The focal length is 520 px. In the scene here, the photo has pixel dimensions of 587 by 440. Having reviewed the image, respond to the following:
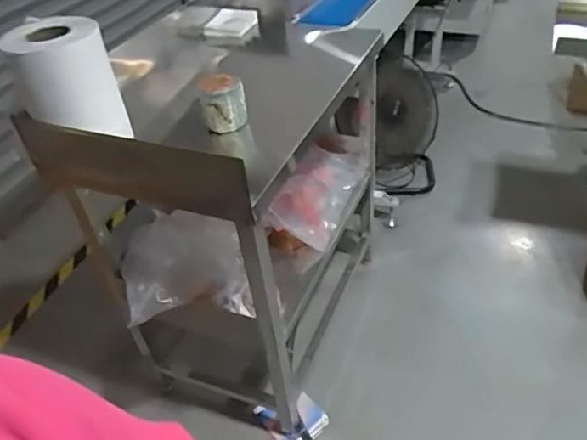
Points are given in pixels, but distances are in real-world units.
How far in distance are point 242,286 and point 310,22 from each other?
843 millimetres

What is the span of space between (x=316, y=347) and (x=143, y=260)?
0.649 metres

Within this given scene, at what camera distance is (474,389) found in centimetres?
153.9

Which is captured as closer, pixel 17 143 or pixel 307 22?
pixel 307 22

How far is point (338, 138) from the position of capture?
1.790 metres

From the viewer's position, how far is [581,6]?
144.6cm

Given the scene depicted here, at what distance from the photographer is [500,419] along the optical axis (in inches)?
58.63

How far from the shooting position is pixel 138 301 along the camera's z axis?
1.186 m

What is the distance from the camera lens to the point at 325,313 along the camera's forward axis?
1.765 meters

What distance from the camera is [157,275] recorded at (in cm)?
131.9

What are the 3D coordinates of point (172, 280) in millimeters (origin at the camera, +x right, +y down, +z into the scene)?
(-309, 155, 1333)

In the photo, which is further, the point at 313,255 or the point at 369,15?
the point at 369,15

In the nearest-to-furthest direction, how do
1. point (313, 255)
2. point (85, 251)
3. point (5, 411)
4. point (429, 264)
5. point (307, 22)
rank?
point (5, 411), point (313, 255), point (307, 22), point (429, 264), point (85, 251)

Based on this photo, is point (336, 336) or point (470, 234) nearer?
point (336, 336)

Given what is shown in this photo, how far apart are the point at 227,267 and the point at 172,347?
359mm

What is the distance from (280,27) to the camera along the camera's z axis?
1.568 metres

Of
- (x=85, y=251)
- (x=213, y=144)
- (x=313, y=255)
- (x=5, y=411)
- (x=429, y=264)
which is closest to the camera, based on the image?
(x=5, y=411)

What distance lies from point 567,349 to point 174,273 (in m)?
1.205

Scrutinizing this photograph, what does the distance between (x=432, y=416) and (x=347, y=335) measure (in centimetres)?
36.0

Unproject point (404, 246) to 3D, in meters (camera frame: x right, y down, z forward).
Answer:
(0.432, 0.104, 1.994)

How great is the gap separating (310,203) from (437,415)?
73.8 centimetres

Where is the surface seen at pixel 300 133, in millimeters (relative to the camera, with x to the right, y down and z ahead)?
(14, -176, 1056)

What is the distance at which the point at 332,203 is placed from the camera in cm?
148.7
